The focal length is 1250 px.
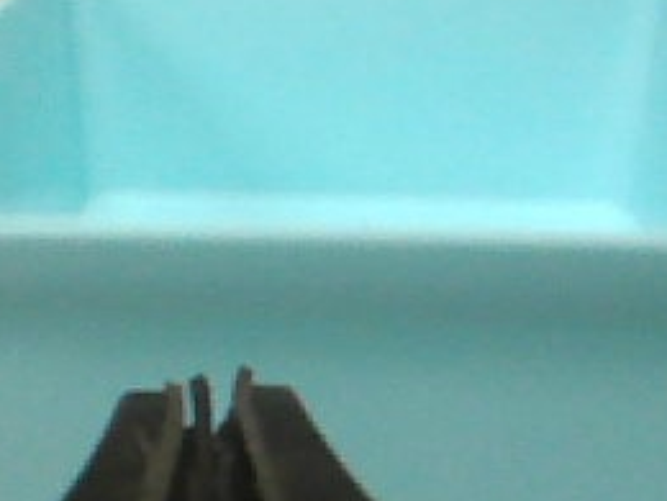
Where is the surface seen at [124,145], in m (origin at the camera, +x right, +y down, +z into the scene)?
(-0.085, -0.043, 0.505)

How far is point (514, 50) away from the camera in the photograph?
1.619 feet

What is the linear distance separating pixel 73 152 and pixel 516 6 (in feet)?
0.587

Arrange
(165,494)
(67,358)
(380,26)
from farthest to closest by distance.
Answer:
(380,26), (67,358), (165,494)

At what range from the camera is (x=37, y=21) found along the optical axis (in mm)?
413

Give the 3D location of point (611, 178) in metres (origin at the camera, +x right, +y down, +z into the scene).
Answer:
(0.109, -0.029, 0.510)

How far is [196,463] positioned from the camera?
0.119m

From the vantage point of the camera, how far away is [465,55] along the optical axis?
49.4cm

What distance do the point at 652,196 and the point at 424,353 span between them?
291 mm

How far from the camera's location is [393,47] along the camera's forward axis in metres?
0.492

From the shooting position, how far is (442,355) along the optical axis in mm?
206

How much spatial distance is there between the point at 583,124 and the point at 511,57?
0.039 meters

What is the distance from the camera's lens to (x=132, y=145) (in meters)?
0.505

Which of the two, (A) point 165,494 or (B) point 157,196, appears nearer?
(A) point 165,494

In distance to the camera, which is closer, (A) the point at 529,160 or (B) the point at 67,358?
(B) the point at 67,358

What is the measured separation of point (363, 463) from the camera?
215mm

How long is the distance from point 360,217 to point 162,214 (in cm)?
7.8

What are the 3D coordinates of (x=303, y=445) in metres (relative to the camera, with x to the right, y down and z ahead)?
(-0.003, 0.017, 0.108)

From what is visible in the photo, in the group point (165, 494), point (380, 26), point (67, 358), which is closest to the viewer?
point (165, 494)

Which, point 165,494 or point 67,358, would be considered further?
point 67,358

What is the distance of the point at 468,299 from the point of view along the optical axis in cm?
20.1

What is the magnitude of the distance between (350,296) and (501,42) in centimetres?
31.0
